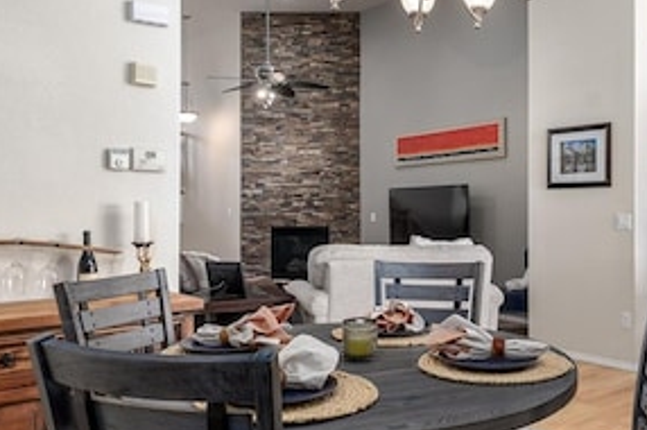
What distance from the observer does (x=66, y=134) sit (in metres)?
3.04

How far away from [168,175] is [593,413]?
8.60ft

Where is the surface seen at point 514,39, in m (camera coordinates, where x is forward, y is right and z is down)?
(6.93, 2.14, -1.93)

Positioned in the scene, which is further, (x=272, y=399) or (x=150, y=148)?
(x=150, y=148)

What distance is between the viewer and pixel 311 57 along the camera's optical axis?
899 centimetres

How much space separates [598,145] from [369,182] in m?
4.54

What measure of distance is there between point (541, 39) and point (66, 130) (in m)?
3.59

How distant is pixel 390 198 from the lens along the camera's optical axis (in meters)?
8.29

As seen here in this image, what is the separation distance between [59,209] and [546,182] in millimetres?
3488

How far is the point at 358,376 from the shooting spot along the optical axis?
1.58m

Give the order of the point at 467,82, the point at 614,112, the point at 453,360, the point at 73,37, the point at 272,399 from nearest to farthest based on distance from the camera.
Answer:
1. the point at 272,399
2. the point at 453,360
3. the point at 73,37
4. the point at 614,112
5. the point at 467,82

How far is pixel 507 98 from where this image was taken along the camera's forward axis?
705 centimetres

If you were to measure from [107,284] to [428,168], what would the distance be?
6.39m

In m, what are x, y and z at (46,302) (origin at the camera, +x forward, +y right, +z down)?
(2.80, -1.08, 0.35)

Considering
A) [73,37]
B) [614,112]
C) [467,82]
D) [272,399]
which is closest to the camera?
[272,399]

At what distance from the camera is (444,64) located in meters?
7.78

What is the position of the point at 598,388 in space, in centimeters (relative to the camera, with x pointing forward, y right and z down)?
(397, 179, 112)

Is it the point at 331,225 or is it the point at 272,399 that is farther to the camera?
the point at 331,225

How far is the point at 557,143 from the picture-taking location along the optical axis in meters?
4.84

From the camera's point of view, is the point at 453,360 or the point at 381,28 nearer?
the point at 453,360

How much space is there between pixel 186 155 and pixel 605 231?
676 cm

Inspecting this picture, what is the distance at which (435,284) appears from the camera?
2.51 meters

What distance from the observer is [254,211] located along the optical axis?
349 inches
